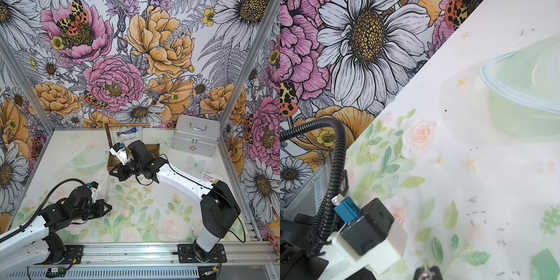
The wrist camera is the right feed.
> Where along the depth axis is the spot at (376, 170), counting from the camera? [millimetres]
474 millimetres
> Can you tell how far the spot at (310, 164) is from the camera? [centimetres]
63.8 centimetres
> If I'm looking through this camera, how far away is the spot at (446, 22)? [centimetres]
57.8 centimetres
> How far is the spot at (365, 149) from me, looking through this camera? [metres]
0.541 metres
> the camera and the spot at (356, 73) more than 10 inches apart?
Yes
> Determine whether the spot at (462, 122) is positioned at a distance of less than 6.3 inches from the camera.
No
